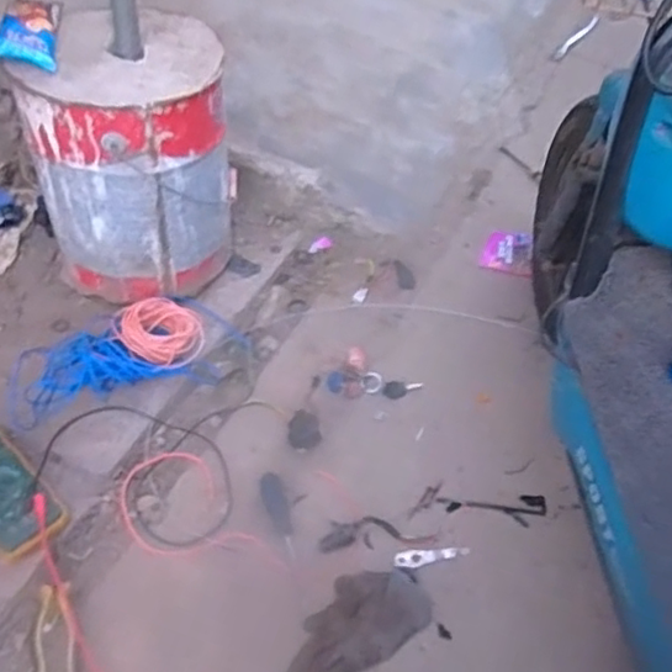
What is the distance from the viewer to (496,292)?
4.271 ft

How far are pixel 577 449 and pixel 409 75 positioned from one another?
1081 millimetres

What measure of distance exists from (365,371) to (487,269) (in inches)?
12.84

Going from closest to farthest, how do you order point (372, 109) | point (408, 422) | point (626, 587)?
point (626, 587) < point (408, 422) < point (372, 109)

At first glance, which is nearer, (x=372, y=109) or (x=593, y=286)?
(x=593, y=286)

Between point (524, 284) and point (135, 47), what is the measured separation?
0.722 meters

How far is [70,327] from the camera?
1.220 metres

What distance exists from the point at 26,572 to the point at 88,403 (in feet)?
0.831

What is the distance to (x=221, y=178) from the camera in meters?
1.185

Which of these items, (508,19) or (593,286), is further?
(508,19)

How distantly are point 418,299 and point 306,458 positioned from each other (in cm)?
37.5

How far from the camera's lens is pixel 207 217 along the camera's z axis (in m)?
1.176

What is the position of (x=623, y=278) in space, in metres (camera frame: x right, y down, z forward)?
(0.304, -0.061, 0.781)

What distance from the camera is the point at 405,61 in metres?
1.649

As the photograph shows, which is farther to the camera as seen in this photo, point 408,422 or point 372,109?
point 372,109

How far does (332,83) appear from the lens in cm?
155.6

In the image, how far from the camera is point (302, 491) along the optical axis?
3.331ft

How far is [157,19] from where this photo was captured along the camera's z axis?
3.743 ft

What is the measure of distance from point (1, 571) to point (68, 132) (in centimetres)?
57.0

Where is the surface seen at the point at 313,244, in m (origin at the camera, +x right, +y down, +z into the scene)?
(-0.039, -0.164, 1.368)

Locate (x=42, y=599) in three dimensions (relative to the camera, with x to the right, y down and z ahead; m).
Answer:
(-0.361, 0.325, 0.920)

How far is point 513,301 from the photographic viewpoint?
1.291m

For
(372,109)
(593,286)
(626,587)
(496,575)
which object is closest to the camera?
(626,587)
